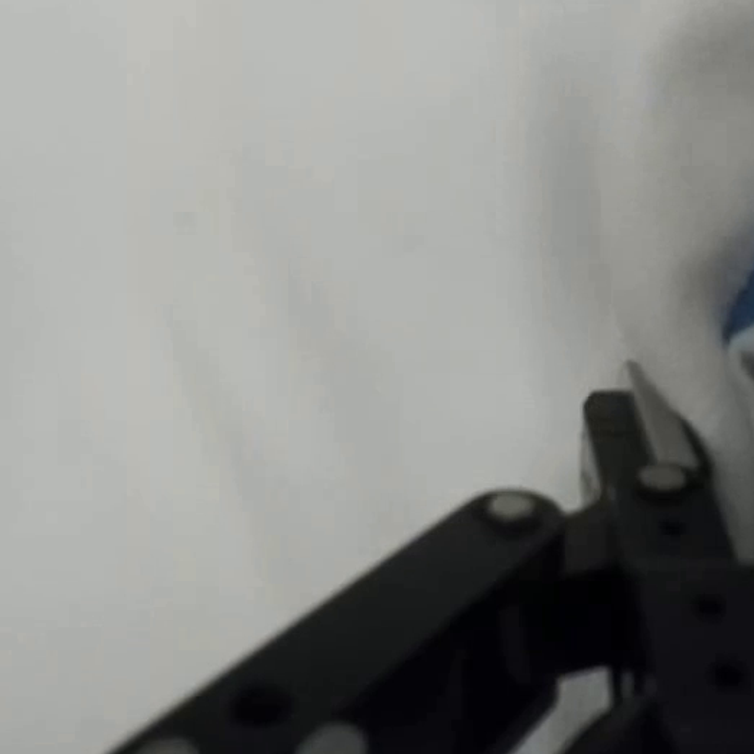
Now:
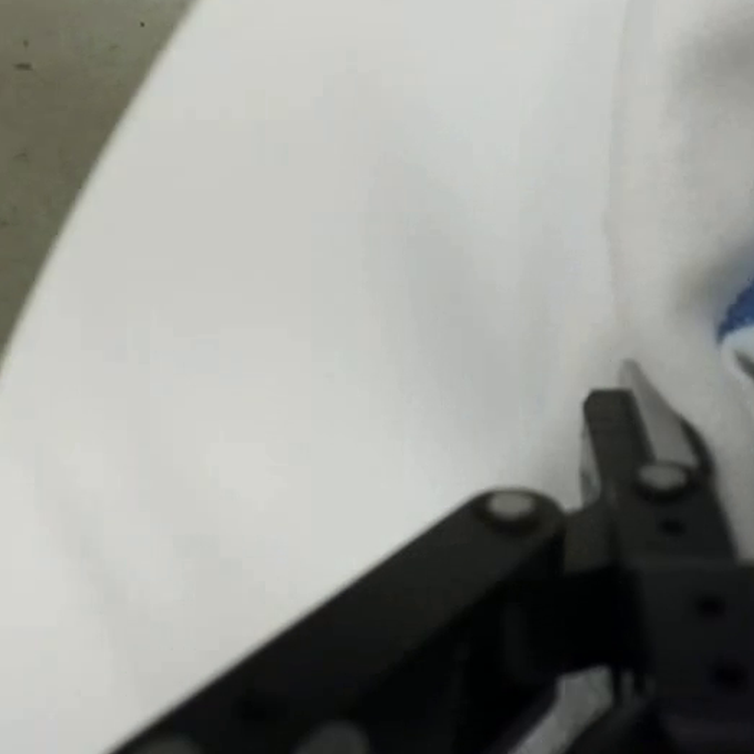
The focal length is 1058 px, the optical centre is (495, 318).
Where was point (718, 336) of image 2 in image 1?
moved
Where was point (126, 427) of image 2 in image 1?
out of view
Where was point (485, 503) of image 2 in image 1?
on the gripper
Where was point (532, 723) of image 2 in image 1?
on the gripper
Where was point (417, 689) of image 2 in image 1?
on the gripper
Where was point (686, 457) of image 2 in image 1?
on the gripper
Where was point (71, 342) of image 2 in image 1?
out of view
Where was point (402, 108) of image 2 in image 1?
out of view
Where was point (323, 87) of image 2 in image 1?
out of view
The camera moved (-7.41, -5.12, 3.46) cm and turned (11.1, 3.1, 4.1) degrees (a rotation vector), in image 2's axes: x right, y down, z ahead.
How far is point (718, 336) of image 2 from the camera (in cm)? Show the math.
Same point in image 1: it moved, so can't triangulate
Depth ~ 15.4 cm
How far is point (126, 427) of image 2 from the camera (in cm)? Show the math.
Same point in image 1: out of view, so can't triangulate
Depth ~ 23.6 cm
